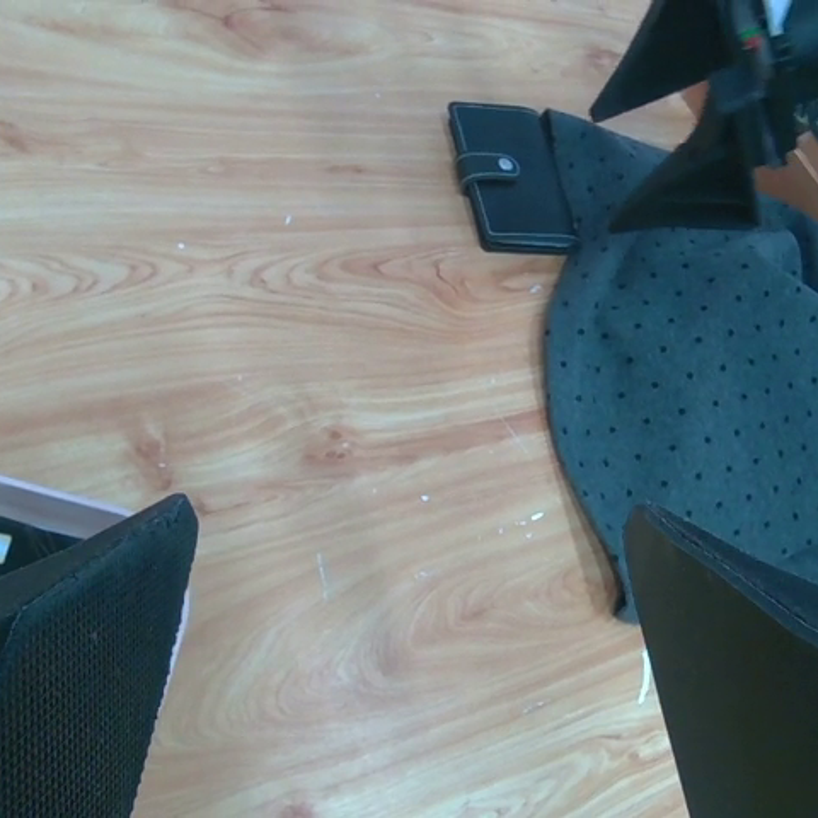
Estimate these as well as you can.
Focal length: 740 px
The card holder @ (508, 178) sits 14.7 inches from the gripper's fingertips.
The approach-axis offset between the TCP and the cloth @ (754, 409) is 8.5 inches.
To line up with the cloth @ (754, 409), the gripper must shift right.
